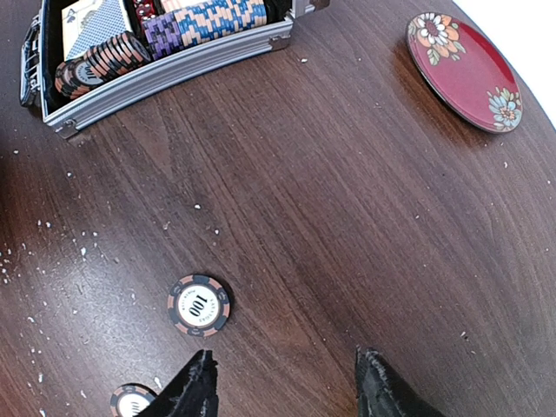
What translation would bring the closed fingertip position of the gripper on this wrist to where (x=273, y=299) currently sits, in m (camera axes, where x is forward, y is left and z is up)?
(0.093, 0.007, -0.006)

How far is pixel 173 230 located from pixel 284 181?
0.272 ft

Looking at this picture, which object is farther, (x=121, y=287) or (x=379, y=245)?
(x=379, y=245)

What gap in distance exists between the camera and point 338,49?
0.24 meters

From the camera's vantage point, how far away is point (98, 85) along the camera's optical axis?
17.7 cm

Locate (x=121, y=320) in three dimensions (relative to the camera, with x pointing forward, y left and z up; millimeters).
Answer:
(168, 108, -76)

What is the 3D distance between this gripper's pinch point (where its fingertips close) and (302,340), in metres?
0.10

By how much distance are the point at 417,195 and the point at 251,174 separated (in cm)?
12.9

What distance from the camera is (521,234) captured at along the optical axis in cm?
22.4

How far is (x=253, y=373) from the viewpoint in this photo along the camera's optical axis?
172mm

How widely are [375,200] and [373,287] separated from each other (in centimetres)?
6.4

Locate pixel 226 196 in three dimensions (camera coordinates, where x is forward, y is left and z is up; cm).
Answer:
(19.7, 3.8, 0.7)

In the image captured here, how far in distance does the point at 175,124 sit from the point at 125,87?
4.8 cm

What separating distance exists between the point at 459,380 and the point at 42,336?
33.0cm

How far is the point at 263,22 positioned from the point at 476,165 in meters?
0.22

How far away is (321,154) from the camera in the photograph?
0.697 ft

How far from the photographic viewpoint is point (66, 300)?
16.4cm

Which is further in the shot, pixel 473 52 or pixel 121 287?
pixel 473 52

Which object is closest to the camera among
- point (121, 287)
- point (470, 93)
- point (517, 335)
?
point (121, 287)

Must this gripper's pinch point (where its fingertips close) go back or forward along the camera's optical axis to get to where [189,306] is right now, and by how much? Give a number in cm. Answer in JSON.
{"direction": "forward", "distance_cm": 7.9}

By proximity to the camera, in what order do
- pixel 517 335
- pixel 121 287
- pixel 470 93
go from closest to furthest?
pixel 121 287
pixel 517 335
pixel 470 93

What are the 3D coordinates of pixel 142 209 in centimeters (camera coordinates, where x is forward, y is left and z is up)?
(18.7, 9.5, -0.2)

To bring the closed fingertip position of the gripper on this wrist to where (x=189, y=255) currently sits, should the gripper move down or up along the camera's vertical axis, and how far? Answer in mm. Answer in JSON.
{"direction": "up", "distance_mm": 22}

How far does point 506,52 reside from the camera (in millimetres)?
291

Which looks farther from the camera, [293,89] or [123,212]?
[293,89]

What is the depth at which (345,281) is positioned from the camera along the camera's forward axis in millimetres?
193

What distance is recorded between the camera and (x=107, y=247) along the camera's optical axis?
0.18 m
